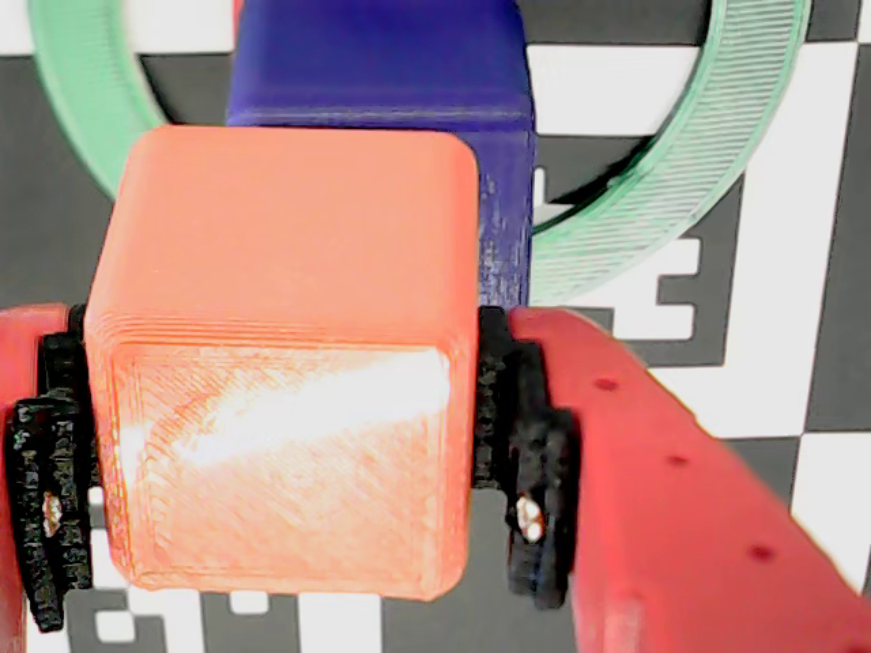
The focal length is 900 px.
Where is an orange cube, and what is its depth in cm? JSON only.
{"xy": [282, 316], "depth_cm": 10.4}
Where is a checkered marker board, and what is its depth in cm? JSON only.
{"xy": [749, 313], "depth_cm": 24.6}
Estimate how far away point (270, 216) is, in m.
0.113
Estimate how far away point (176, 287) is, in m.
0.105
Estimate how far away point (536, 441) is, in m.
0.101
